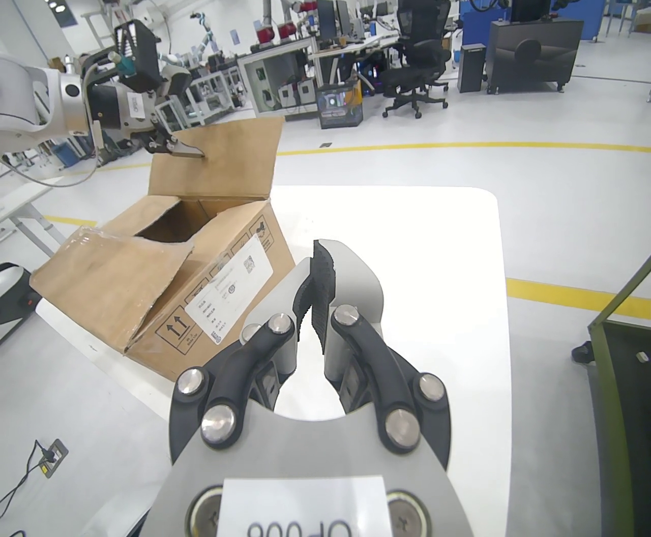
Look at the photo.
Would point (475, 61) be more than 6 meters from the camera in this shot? No.
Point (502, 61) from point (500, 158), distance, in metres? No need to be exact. 1.7 meters.
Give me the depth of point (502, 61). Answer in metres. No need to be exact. 2.4 meters.
